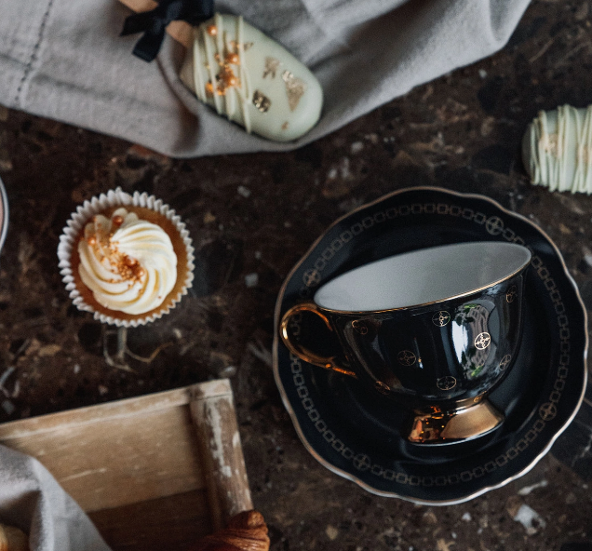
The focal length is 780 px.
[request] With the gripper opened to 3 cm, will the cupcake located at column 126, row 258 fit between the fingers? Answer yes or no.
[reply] No.
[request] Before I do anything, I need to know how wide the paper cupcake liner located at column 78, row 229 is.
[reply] Around 7 cm.
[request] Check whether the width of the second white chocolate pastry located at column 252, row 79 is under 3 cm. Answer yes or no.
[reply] No.
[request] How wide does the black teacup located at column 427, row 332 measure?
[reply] Around 11 cm.
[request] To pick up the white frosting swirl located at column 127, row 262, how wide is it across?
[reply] Around 5 cm.
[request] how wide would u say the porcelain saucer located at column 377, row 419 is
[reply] Around 16 cm.
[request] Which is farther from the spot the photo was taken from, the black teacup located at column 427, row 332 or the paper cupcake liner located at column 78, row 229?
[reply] The paper cupcake liner.
